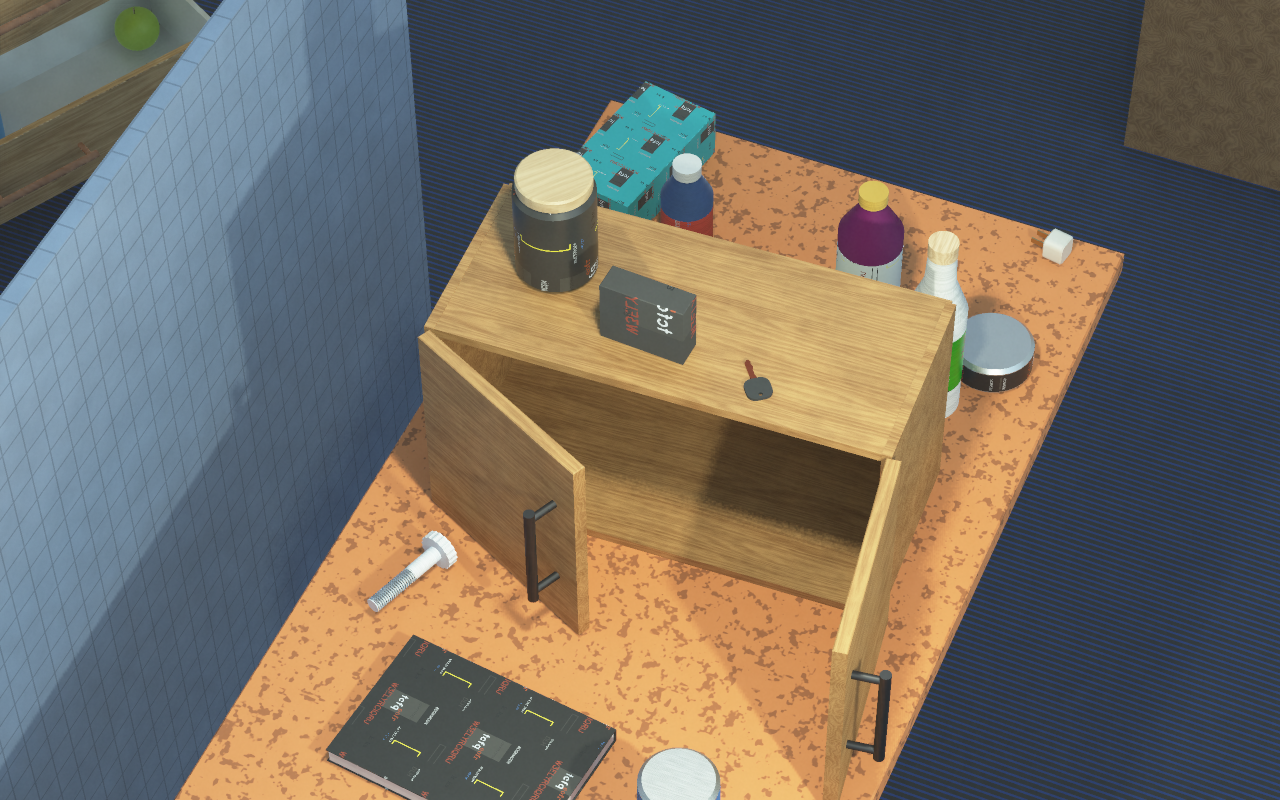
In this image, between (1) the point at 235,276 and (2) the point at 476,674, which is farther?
(1) the point at 235,276

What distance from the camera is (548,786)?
118.22 inches

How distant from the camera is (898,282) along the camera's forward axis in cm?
334.4

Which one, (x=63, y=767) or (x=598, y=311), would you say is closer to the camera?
(x=598, y=311)

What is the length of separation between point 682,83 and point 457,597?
6.305 feet

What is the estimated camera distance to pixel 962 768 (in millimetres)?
4143

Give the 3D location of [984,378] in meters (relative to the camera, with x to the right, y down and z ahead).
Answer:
(0.348, -0.022, 3.312)

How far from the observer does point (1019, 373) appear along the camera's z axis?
3.317 meters

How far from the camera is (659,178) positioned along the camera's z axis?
3.461m

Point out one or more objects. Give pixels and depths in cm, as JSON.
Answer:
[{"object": "plug", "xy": [1055, 245], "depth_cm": 342.9}, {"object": "bolt", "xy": [417, 568], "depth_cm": 315.8}]

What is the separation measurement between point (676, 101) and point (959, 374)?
477mm

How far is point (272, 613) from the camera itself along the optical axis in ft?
12.609

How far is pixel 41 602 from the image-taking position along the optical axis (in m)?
3.231

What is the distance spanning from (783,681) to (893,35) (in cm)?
210.3

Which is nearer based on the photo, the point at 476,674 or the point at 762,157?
the point at 476,674

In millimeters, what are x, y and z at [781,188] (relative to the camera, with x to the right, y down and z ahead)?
(152, -227, 3522)

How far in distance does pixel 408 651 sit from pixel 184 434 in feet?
1.536

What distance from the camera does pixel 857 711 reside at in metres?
3.011
